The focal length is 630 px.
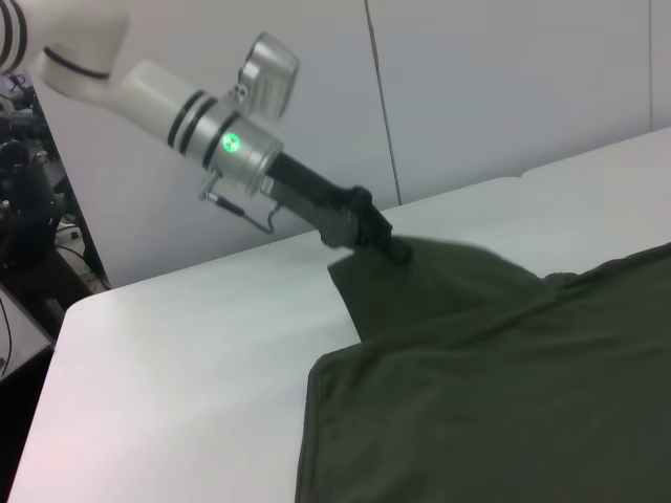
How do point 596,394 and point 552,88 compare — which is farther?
point 552,88

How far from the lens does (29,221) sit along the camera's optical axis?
4.831ft

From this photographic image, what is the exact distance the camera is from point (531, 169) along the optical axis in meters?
0.915

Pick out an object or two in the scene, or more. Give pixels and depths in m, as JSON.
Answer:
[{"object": "pale panelled wall", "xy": [503, 94], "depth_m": 0.860}]

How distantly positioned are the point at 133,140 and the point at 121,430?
0.390m

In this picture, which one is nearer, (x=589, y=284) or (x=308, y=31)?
(x=589, y=284)

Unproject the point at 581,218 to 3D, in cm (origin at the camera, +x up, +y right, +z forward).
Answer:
(3.8, 26.2, 69.8)

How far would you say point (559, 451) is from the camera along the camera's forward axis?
1.264 feet

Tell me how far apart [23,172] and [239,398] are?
1136mm

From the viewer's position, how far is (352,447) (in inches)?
16.80

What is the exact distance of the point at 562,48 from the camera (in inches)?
33.72

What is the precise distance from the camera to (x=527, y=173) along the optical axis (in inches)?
34.40

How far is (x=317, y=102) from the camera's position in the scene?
2.624 feet

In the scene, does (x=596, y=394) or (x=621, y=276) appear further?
(x=621, y=276)

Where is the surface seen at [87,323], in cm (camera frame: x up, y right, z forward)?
(-7.8, -28.4, 71.6)

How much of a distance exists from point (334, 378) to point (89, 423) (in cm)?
20.8

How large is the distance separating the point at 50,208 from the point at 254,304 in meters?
1.004

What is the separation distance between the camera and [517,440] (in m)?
0.401
